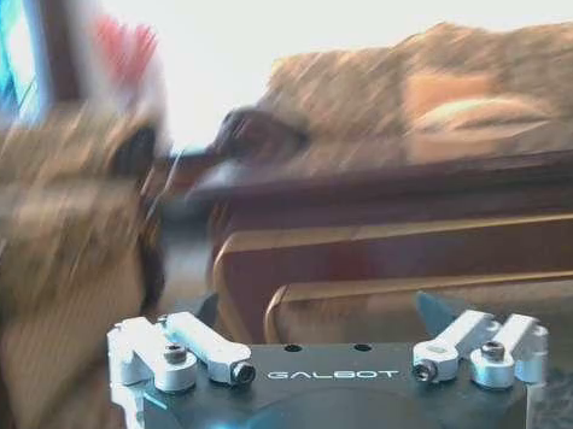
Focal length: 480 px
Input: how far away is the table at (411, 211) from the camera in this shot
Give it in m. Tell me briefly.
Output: Maybe 0.73 m.
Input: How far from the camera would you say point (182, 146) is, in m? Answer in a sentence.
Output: It's 2.09 m away.
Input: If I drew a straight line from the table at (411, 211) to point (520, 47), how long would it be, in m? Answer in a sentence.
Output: The distance is about 2.11 m.
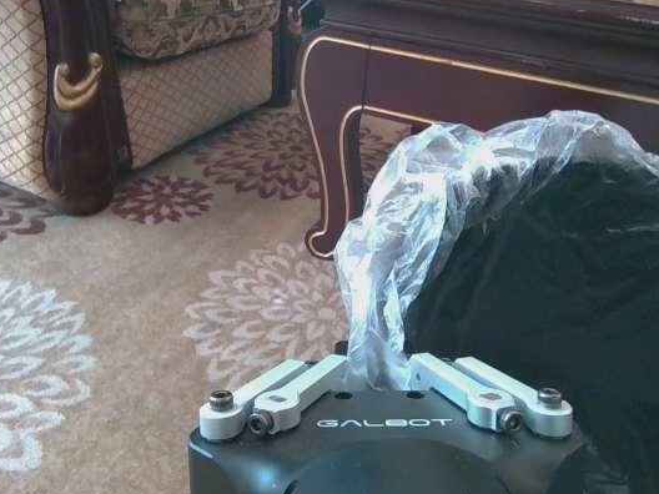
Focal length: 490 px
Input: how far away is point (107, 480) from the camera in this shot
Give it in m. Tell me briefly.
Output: Maybe 0.58 m.
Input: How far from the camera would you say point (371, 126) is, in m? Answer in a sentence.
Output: It's 1.56 m away.
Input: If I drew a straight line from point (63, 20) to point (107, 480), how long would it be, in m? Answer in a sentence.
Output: The distance is about 0.73 m.
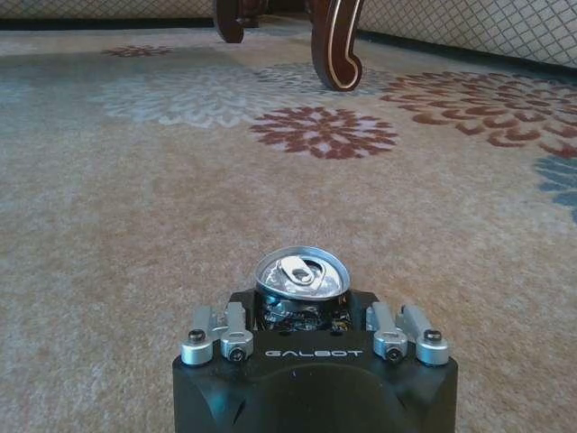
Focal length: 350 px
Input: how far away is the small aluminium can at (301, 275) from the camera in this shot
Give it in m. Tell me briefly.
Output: Maybe 0.20 m.
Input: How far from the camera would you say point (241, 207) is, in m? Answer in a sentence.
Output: It's 0.33 m away.
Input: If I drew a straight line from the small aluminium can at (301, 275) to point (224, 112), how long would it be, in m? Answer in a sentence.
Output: The distance is about 0.43 m.
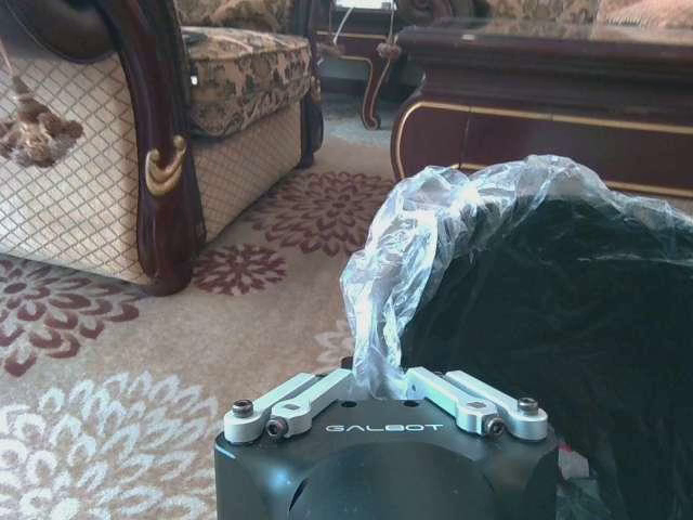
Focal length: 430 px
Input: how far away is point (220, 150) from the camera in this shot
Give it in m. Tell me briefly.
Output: Maybe 0.97 m.
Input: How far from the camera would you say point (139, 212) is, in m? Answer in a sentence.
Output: It's 0.76 m away.
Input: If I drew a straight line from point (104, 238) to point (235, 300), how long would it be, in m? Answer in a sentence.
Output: The distance is about 0.27 m.
